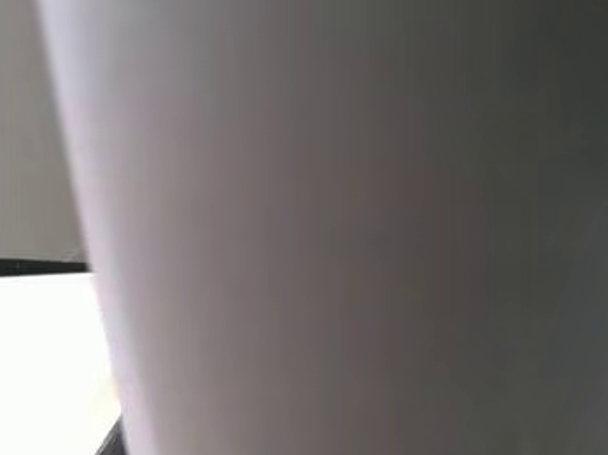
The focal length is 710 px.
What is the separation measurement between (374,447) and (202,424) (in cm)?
1.5

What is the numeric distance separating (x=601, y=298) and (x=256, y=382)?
0.086ft

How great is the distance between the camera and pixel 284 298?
52 mm

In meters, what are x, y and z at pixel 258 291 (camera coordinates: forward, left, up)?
(0.053, 0.003, -0.005)

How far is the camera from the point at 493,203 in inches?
1.86

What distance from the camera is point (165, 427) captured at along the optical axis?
62 millimetres

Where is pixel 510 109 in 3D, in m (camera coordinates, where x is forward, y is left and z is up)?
(0.046, -0.013, 0.008)

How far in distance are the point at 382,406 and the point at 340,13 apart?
0.028 metres

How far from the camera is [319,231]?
0.164ft

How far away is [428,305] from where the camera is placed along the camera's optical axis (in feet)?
0.163

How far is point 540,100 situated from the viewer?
4.5cm

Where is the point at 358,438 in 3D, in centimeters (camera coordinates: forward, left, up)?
(5.3, -0.4, -1.6)

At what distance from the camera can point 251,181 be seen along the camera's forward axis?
0.168ft

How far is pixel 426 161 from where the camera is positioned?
0.047 metres

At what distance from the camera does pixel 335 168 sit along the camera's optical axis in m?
0.049
